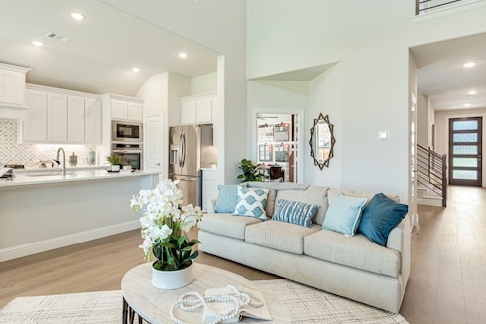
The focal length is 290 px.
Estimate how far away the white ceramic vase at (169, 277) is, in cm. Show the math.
Endpoints: (150, 280), (192, 276)
Real size: about 23.3 cm
Size in pixels = sqrt((192 - 150)^2 + (280 - 276)^2) = 42 px
Depth = focal length * real size / size in pixels = 290 * 23.3 / 42 = 160.9 cm
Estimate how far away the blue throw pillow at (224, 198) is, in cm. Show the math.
Endpoints: (226, 184), (226, 213)
Real size: about 35.5 cm
Size in pixels = 213 - 184 = 29 px
Depth = focal length * real size / size in pixels = 290 * 35.5 / 29 = 355.0 cm
